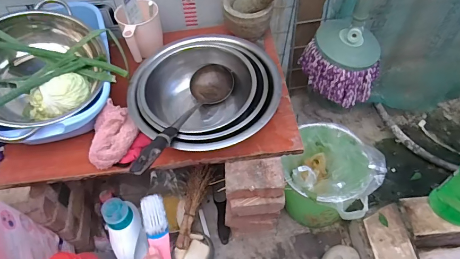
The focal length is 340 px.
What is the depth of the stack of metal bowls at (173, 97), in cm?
69.3
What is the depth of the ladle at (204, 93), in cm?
63.5
